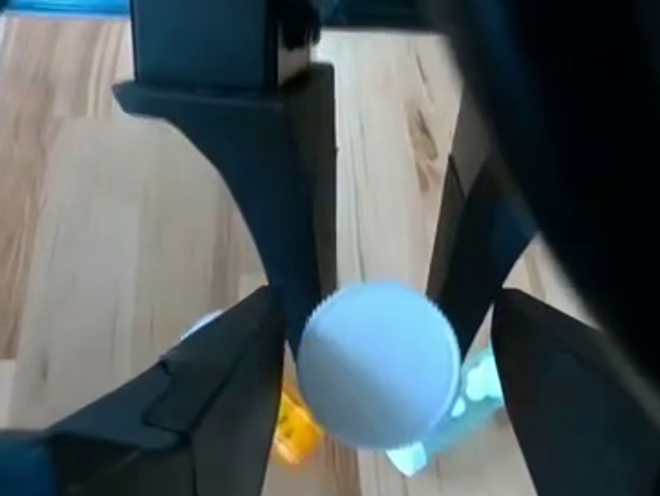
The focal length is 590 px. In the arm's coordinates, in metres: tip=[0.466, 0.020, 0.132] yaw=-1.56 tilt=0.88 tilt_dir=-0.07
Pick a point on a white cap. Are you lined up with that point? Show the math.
White cap: pixel (381, 346)
Where the gripper would land if lowered straight down: (400, 317)
Gap right in the image ≈ -0.006 m
Gap up in the image ≈ -0.011 m
Image right, in the arm's axes = (cos(yaw), sin(yaw)) = (cos(-1.56), sin(-1.56)) = (0.011, -1.000)
Image up, in the arm's axes = (-sin(yaw), cos(yaw)) = (1.000, 0.011)
Move = gap right * image right + gap up * image up = -0.006 * (0.011, -1.000) + (-0.011) * (1.000, 0.011) = (-0.011, 0.006) m
New position = tip + move = (0.466, 0.020) + (-0.011, 0.006) = (0.455, 0.026) m
Distance to move = sqrt((-0.011)^2 + 0.006^2) = 0.013 m
Lined up (within 0.02 m)? 0.013 < 0.02, so yes
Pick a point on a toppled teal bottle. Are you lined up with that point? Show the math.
Toppled teal bottle: pixel (478, 403)
Where the gripper would land if lowered straight down: (400, 317)
Gap right in the image ≈ 0.055 m
Gap up in the image ≈ 0.015 m (measured parallel to the ground, though from here the point appears below the landing spot)
Image right, in the arm's axes = (cos(yaw), sin(yaw)) = (cos(-1.56), sin(-1.56)) = (0.011, -1.000)
Image up, in the arm's axes = (-sin(yaw), cos(yaw)) = (1.000, 0.011)
Move = gap right * image right + gap up * image up = 0.055 * (0.011, -1.000) + 0.015 * (1.000, 0.011) = (0.016, -0.055) m
New position = tip + move = (0.466, 0.020) + (0.016, -0.055) = (0.482, -0.035) m
Distance to move = sqrt(0.016^2 + (-0.055)^2) = 0.057 m
Lined up (within 0.02 m)? 0.057 >= 0.02, so no
